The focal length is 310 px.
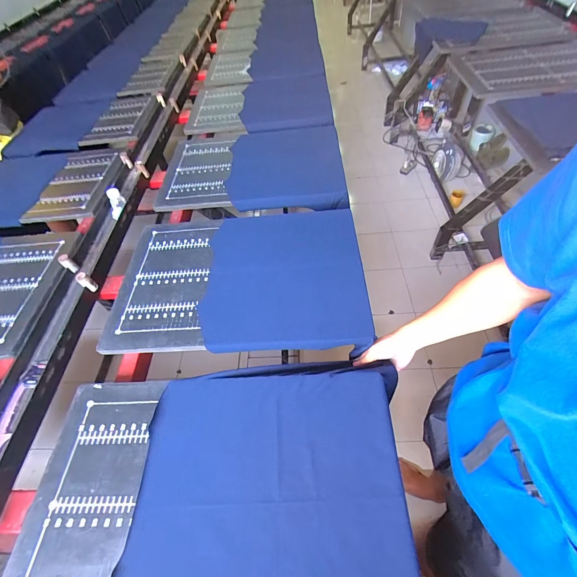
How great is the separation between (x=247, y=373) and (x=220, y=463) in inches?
6.31

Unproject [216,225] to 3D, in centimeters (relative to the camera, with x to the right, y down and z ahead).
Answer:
(-21.2, -18.4, 89.6)

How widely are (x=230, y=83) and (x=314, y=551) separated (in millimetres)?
2014

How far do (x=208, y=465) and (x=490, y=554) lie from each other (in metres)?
0.470

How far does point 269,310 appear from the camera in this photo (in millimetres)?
712

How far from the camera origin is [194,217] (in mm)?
1255

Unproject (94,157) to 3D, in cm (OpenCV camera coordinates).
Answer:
(-79.5, -53.6, 125.3)

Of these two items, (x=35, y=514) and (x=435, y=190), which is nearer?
(x=35, y=514)

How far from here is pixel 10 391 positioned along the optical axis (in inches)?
25.09

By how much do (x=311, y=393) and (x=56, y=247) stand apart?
88.9cm

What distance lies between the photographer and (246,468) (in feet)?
1.674

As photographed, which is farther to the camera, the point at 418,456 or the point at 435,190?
the point at 435,190

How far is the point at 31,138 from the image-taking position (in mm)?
1494

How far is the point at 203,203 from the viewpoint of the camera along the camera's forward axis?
0.966 m

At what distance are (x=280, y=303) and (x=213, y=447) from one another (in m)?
0.325

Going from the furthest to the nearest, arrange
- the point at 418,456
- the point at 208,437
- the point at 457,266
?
the point at 457,266, the point at 418,456, the point at 208,437

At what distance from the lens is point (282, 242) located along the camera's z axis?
803mm

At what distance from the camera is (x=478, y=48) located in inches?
56.35

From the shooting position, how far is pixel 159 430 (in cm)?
55.8

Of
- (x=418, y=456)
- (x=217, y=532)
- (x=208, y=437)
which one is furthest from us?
(x=418, y=456)

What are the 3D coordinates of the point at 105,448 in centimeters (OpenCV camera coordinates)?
(-32.5, 28.5, 54.4)

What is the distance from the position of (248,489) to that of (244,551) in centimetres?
7.6

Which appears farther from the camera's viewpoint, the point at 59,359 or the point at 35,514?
the point at 59,359
